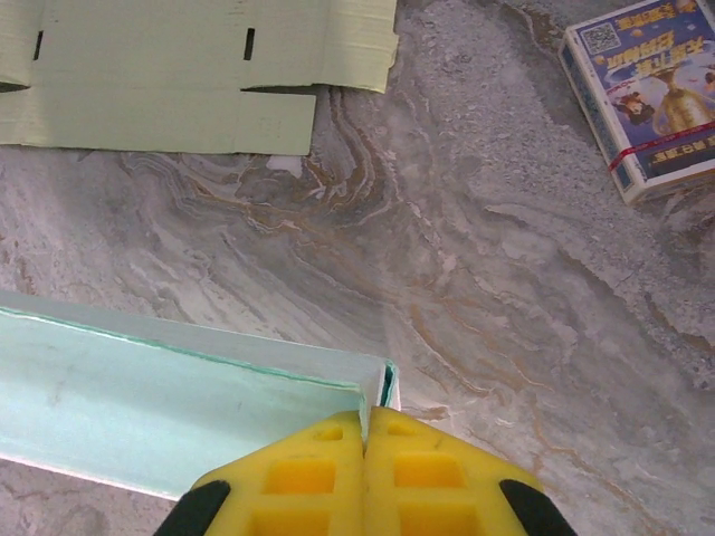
depth from camera for the surface at (326, 66)
Measure in metres. Reply in plain English.

Close to 0.245 m.

how about the surface at (317, 211), is it farther than 0.16 m from the camera
Yes or no?

Yes.

Camera distance of the small printed packet at (654, 84) in metres? Reply in plain English.

Approximately 0.193 m.

Depth of the surface at (592, 35) from the viewer in metres? Reply in plain English.

Close to 0.204 m.

